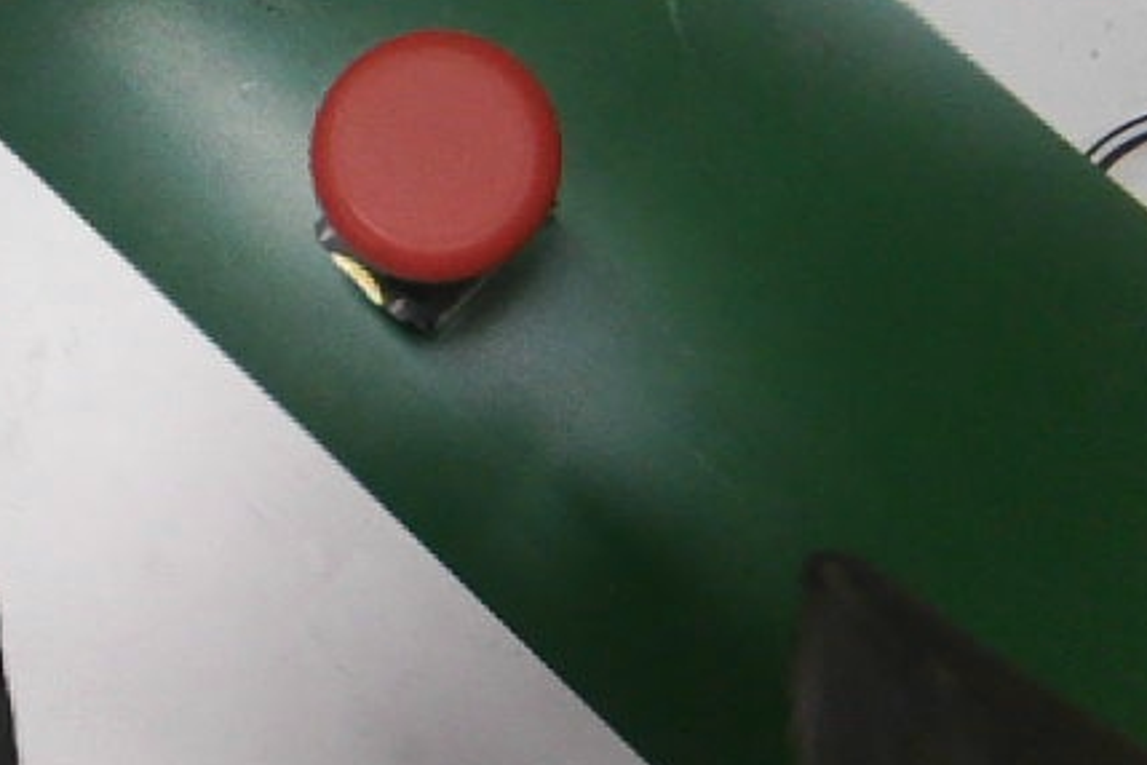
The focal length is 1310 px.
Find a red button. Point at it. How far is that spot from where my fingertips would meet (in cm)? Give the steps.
Where the fingertips would meet: at (422, 678), depth: about 11.7 cm
Red button: at (434, 132), depth: about 18.5 cm
Forward = object depth - fingertip depth = 18.5 - 11.7 = 6.8 cm
Right of the fingertips: about 0.4 cm
Down from the fingertips: about -5.8 cm
Total distance = sqrt(forward^2 + right^2 + down^2) = sqrt(6.8^2 + 0.4^2 + (-5.8)^2) = 8.9 cm
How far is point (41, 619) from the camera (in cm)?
33.4
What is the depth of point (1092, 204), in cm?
26.1
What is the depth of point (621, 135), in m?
0.27
